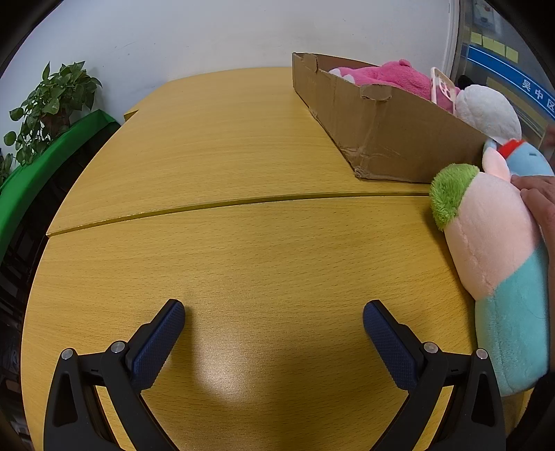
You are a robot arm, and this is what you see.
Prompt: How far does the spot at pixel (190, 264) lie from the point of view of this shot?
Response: I'd estimate 14.5 centimeters.

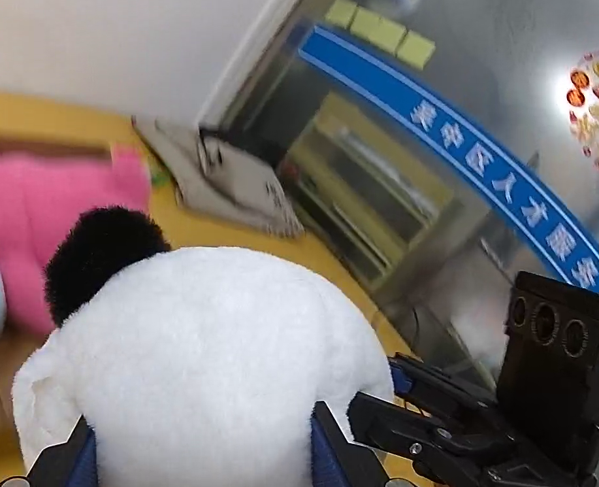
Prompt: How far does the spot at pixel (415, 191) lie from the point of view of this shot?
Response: I'd estimate 83.1 centimeters.

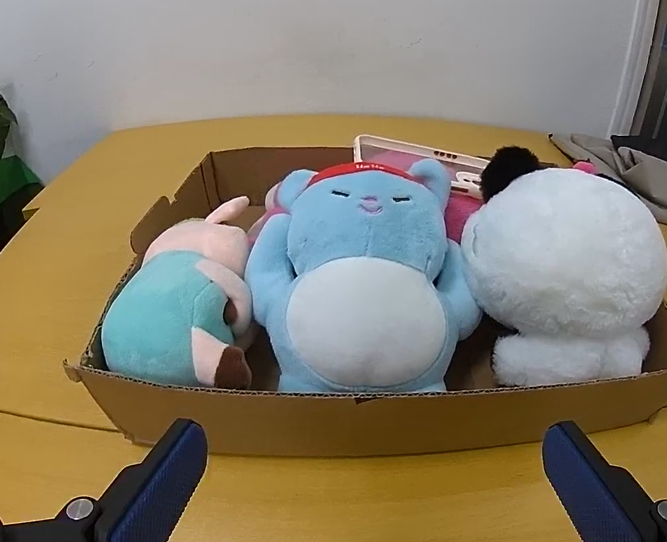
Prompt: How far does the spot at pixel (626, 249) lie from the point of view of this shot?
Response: I'd estimate 21.2 centimeters.

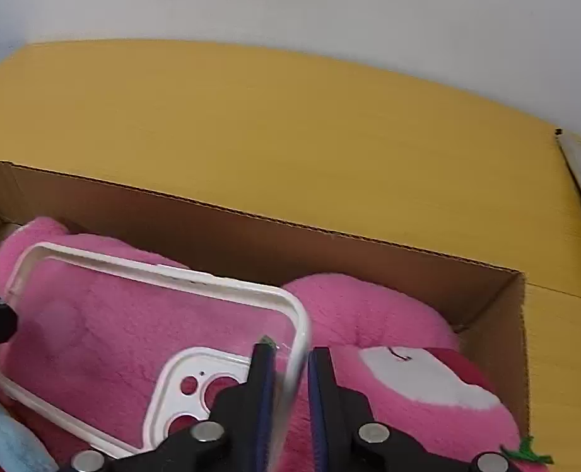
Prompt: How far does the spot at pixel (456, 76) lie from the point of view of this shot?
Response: I'd estimate 53.5 centimeters.

